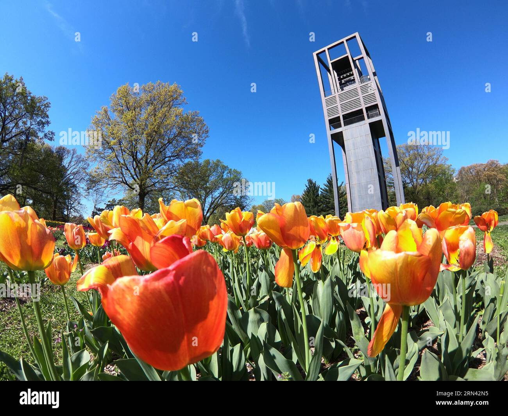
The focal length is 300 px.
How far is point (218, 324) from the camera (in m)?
0.198
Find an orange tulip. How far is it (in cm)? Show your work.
Pixel: (169, 300)
Edge pixels: (79, 280), (224, 328)
Size in the image = √((224 − 79)² + (328 − 280)²) = 153 px
Physical size ≈ 9.4 cm
Distance = focal length × physical size ÷ size in the image = 300 × 9.4 ÷ 153 = 18.4 cm
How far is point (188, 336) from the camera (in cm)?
19.4
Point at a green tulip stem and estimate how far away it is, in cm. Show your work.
Pixel: (301, 307)
Edge pixels: (294, 250), (308, 370)
Size in the image = √((308 − 294)² + (370 − 250)²) = 121 px
Physical size ≈ 15.8 cm
Distance = focal length × physical size ÷ size in the image = 300 × 15.8 ÷ 121 = 39.2 cm
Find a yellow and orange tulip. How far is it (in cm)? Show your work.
Pixel: (401, 274)
Edge pixels: (372, 355), (418, 227)
Size in the image = √((418 − 372)² + (355 − 227)²) = 136 px
Physical size ≈ 11.8 cm
Distance = focal length × physical size ÷ size in the image = 300 × 11.8 ÷ 136 = 26.0 cm
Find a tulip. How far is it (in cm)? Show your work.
Pixel: (289, 241)
Edge pixels: (283, 204), (306, 370)
Size in the image = √((306 − 283)² + (370 − 204)²) = 168 px
Physical size ≈ 21.3 cm
Distance = focal length × physical size ÷ size in the image = 300 × 21.3 ÷ 168 = 38.0 cm
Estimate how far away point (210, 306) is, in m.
0.193
